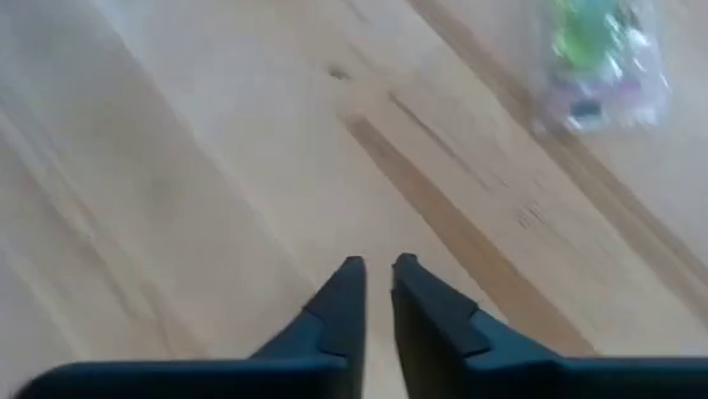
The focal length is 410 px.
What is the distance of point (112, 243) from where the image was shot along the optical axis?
15.4 centimetres

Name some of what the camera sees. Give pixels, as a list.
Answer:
- clear-wrapped green candy (597, 52)

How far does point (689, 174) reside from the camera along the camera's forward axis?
0.416 ft

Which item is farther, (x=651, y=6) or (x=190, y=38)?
(x=190, y=38)

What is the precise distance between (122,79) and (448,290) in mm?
145

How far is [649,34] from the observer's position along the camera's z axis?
0.129 m

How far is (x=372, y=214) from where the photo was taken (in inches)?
5.52

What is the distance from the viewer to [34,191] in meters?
0.159

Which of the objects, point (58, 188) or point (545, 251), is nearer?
point (545, 251)

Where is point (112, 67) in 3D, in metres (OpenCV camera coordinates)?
(-0.093, -0.051, 0.155)

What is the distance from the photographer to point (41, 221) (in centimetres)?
15.8

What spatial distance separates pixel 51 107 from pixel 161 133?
0.050m

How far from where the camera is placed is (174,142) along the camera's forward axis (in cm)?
15.1

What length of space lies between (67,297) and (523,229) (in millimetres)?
170

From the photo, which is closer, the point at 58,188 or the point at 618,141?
the point at 618,141

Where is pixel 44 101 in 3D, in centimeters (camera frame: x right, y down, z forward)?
(-12.3, -3.9, 15.9)

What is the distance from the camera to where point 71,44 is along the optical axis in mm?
158

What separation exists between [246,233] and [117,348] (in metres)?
0.068
